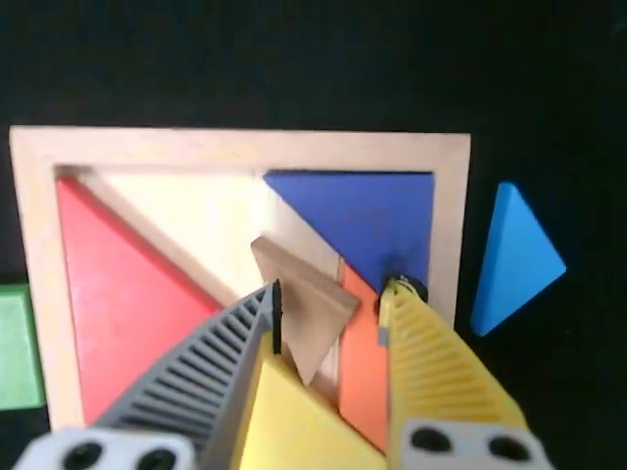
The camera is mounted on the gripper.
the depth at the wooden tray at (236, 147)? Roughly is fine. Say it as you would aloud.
Five inches
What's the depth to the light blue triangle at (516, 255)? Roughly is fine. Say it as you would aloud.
Five inches
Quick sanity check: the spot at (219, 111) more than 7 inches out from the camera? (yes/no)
No
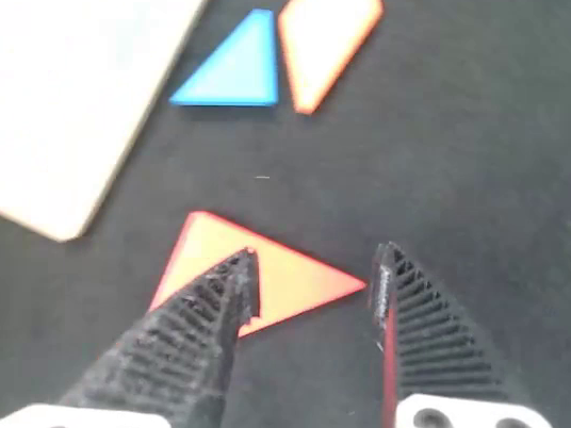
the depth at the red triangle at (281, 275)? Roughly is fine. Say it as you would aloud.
Seven inches
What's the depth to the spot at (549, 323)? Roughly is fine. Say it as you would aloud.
Eight inches
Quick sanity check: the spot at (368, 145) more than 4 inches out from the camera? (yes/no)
Yes
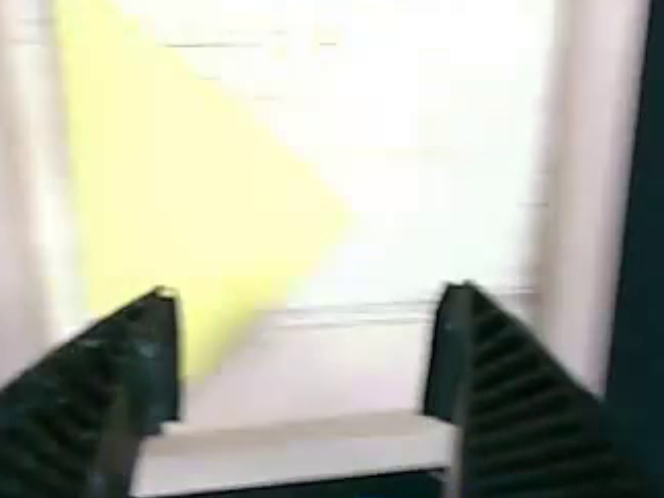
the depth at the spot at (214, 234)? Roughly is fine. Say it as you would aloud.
Seven inches
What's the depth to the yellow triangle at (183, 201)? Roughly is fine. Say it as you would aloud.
Seven inches
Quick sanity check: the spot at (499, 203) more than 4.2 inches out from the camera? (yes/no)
Yes
